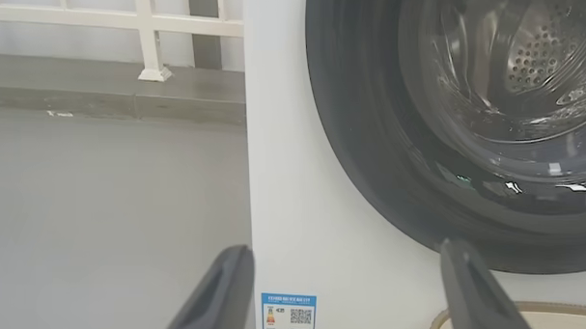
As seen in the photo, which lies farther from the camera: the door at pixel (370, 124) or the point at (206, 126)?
point at (206, 126)
